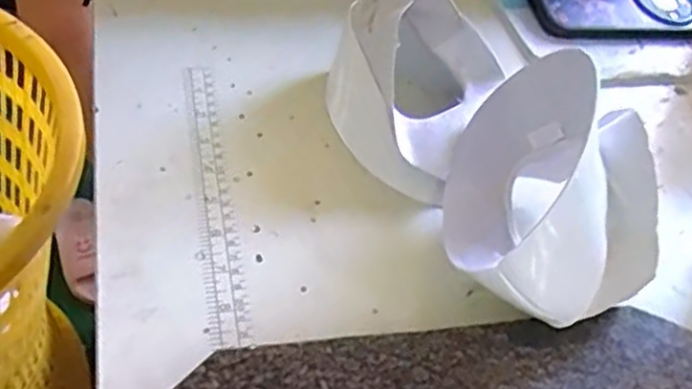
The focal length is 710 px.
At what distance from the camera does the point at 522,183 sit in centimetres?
43.1

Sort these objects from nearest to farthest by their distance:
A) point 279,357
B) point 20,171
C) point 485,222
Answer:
1. point 279,357
2. point 485,222
3. point 20,171

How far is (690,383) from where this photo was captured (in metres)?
0.377

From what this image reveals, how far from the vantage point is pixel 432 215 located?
0.443m

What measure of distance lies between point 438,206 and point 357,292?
0.278 feet

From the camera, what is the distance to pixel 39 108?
72.6 centimetres

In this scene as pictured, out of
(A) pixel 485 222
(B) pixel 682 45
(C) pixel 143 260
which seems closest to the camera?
(C) pixel 143 260

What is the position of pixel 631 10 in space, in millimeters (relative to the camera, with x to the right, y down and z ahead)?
(260, -168, 644)

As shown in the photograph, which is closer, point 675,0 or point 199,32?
point 199,32

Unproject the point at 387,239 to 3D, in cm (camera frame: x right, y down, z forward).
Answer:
(2.5, 2.7, 42.9)

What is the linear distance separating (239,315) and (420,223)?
0.130 metres

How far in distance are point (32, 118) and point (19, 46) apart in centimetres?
7.3

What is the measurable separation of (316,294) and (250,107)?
0.158 m

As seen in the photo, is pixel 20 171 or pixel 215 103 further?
pixel 20 171

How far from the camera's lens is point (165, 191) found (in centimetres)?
42.3

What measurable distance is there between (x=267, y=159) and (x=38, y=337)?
57.2 cm

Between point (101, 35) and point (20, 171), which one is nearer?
point (101, 35)

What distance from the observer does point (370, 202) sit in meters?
0.449

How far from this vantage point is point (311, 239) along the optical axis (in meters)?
0.418

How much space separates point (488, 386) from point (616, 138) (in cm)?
15.0

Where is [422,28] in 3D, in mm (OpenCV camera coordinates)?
(55, -118, 502)

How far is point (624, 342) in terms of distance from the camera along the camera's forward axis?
1.268 feet

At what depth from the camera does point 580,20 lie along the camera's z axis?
62.2cm
